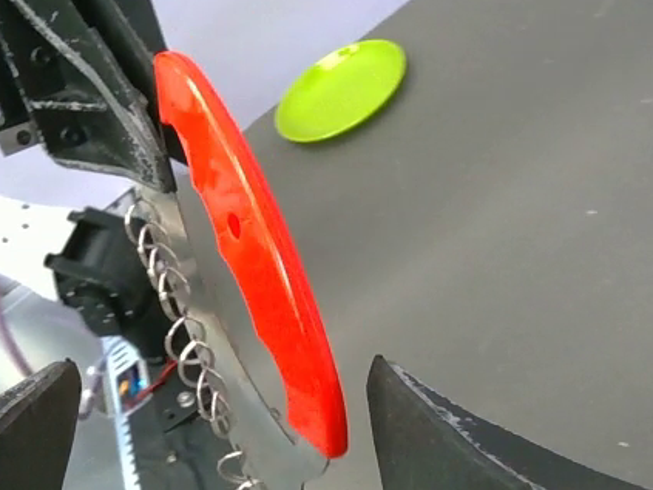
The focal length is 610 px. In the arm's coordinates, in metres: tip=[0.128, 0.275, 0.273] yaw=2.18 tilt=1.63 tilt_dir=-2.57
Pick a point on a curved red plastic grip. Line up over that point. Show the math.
Curved red plastic grip: at (255, 240)
Where the gripper would land: (288, 434)
Offset right in the image ~ 0.022 m (as if seen from straight overhead; perspective puts the point's pixel left of the landing spot)
Offset up in the image ~ 0.014 m
Image right, in the arm's axes = (cos(yaw), sin(yaw)) = (cos(2.18), sin(2.18)) = (-0.572, 0.820)
Image up, in the arm's axes = (-sin(yaw), cos(yaw)) = (-0.820, -0.572)
Move = offset right * image right + offset up * image up = 0.022 * (-0.572, 0.820) + 0.014 * (-0.820, -0.572) = (-0.024, 0.010) m
New position = tip + move = (0.128, 0.275) + (-0.024, 0.010) = (0.104, 0.285) m
Length of the move = sqrt((-0.024)**2 + 0.010**2) = 0.026 m
Lined up to begin with (within 0.02 m)? 0.026 >= 0.02, so no
